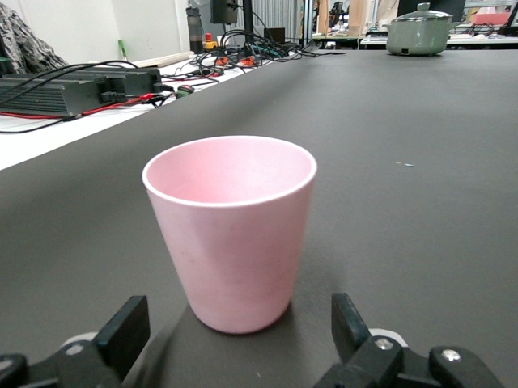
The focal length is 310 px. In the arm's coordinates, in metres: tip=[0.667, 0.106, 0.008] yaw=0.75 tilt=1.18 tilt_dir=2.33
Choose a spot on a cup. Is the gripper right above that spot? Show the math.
Cup: at (231, 196)
Spot straight below the gripper: (242, 320)
Error right in the picture ~ -0.004 m
Error up in the picture ~ 0.041 m
Picture right, in the arm's axes = (cos(yaw), sin(yaw)) = (cos(0.75), sin(0.75)) = (0.732, 0.682)
Picture up, in the arm's axes = (-sin(yaw), cos(yaw)) = (-0.682, 0.732)
Move = error right * picture right + error up * picture up = -0.004 * (0.732, 0.682) + 0.041 * (-0.682, 0.732) = (-0.031, 0.027) m
Goal = tip + move = (0.667, 0.106) + (-0.031, 0.027) = (0.636, 0.133) m
Distance to move = sqrt((-0.031)**2 + 0.027**2) = 0.041 m
Lined up (within 0.02 m)? 0.041 >= 0.02, so no
